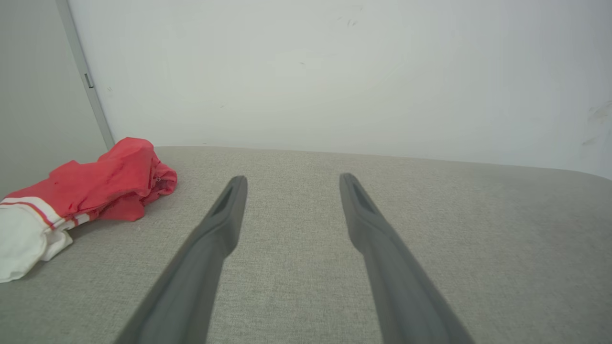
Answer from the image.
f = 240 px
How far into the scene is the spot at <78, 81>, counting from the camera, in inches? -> Looks like 22.0 inches.
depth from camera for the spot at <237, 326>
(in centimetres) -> Around 18.8 centimetres.
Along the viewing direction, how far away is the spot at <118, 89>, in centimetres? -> It's 61.1 centimetres away.
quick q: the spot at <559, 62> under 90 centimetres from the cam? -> yes
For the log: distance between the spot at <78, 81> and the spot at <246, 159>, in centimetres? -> That's roughly 51.2 centimetres.
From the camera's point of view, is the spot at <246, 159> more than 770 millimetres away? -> no
